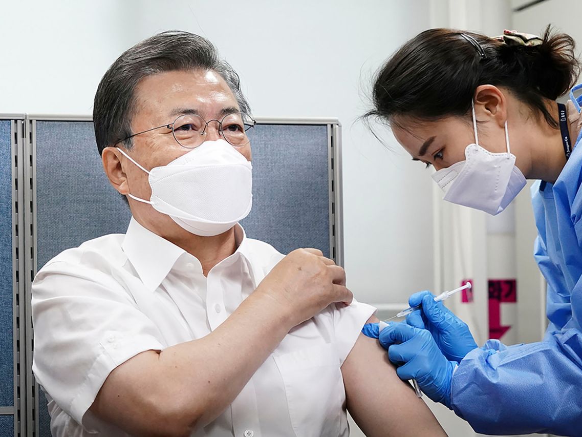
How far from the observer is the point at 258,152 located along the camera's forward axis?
1810mm

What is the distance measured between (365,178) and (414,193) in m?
0.23

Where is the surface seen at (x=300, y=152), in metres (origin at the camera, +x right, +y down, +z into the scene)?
(0.03, -0.19, 1.83)

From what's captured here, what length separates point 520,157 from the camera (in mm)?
1492

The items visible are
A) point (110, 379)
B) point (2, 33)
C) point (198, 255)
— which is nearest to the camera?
point (110, 379)

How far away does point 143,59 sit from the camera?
1.36m

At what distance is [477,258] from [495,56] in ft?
4.29

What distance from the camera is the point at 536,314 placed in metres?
2.68

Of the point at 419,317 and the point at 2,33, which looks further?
the point at 2,33

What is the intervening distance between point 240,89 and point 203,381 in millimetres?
757

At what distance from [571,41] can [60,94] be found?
1.80 meters

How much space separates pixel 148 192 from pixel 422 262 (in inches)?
66.1

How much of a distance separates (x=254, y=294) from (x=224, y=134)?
0.37 m

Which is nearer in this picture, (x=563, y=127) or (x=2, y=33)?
(x=563, y=127)

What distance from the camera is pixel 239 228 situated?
146cm

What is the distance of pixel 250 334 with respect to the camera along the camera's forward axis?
3.64ft

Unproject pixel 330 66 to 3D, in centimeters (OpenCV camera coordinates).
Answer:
(17, -63, 269)

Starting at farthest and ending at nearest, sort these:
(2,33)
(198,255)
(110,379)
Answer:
(2,33)
(198,255)
(110,379)

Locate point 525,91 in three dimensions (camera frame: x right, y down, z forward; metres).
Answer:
(0.54, -0.29, 1.49)

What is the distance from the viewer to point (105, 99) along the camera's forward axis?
1392mm

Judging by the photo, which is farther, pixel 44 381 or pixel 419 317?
pixel 419 317

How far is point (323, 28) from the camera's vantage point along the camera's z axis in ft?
8.82

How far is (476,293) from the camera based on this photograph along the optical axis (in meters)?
2.64
